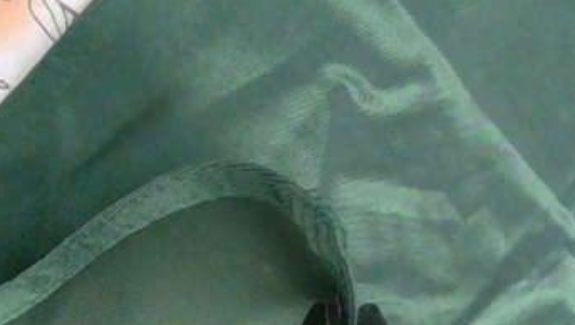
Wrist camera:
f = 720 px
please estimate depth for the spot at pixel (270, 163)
about 193mm
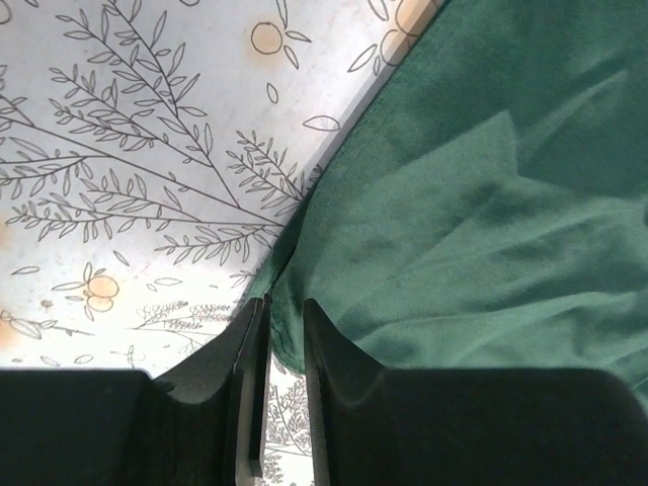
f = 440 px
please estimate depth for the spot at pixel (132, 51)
about 109mm
